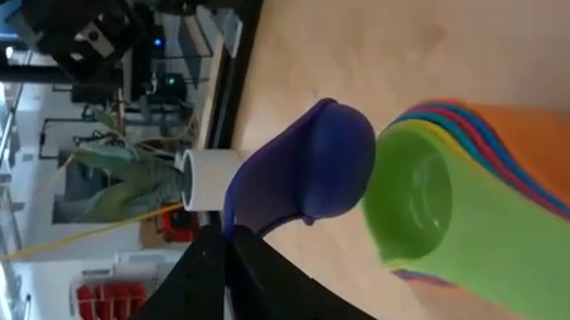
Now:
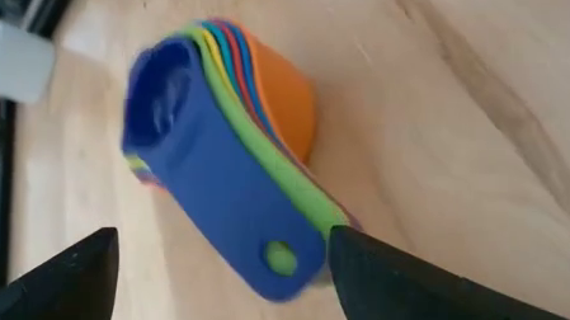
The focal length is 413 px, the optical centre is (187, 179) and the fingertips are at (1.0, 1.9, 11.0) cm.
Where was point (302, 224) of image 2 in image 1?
out of view
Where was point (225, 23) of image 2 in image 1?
[447, 108]
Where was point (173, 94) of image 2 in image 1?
[422, 186]
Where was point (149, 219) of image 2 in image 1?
[414, 306]
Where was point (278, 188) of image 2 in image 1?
out of view
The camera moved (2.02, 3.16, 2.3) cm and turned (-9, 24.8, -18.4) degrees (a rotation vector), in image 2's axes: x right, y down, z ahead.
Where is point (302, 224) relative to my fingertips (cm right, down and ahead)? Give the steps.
In image 1: out of view, so can't triangulate
Estimated depth ≈ 13.4 cm
Right of the camera = (x − centre x) × depth / focal length = (302 − 187) × 13.4 / 413 = 3.7 cm
Down from the camera = (y − centre y) × depth / focal length = (224 − 179) × 13.4 / 413 = 1.5 cm
Offset = (right, down, depth) − fingertips = (3.7, 1.5, 13.4) − (1.0, 1.9, 11.0) = (2.7, -0.4, 2.4) cm
Is that point where the fingertips would close? no
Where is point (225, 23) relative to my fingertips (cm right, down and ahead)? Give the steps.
In image 1: (447, 108)
Lens distortion: small
Corrected for the turn = (447, 108) rotated by (9, -24.8, 18.4) degrees = (263, 105)
Parallax in y = 105 − 23 = 82 px
Pixels from centre = 105 − 179 = -74 px
Depth = (focal length × move down − pixels from centre × move ahead) / parallax = (413 × 3.16 − (-74) × 2.3) / 82 = (1305.08 − (-170.2)) / 82 = 1475.28 / 82 = 18.0 cm
Right of the camera = (x − centre x) × depth / focal length = (225 − 187) × 18.0 / 413 = 1.7 cm
Down from the camera = (y − centre y) × depth / focal length = (23 − 179) × 18.0 / 413 = -6.8 cm
Offset = (right, down, depth) − fingertips = (1.7, -6.8, 18.0) − (1.0, 1.9, 11.0) = (0.7, -8.7, 7.0) cm
Is that point where the fingertips would close? no
